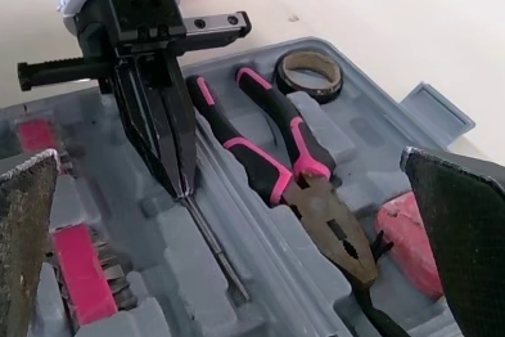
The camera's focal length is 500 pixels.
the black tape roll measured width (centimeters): 4.2
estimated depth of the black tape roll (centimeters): 33.1
